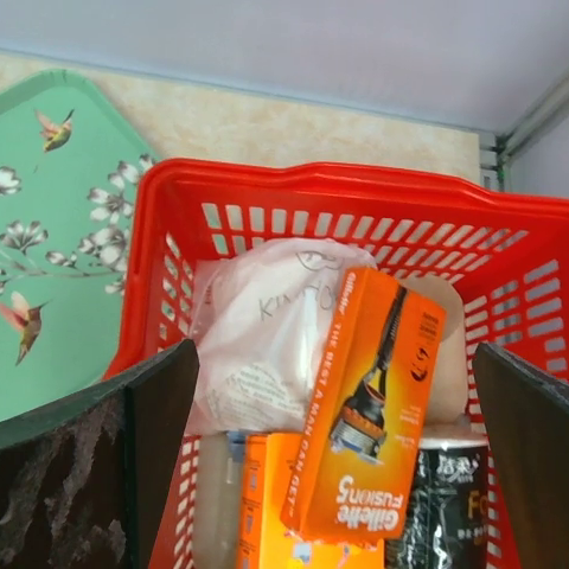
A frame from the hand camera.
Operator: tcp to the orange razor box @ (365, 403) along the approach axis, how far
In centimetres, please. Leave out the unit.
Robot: 6
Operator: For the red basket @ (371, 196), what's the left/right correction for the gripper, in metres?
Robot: right: 0.02
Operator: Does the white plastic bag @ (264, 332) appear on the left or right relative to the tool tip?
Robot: left
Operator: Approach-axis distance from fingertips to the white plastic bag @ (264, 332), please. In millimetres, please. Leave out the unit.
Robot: 101
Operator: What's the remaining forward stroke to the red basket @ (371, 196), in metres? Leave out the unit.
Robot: 0.17
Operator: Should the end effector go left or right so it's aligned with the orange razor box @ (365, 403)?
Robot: right
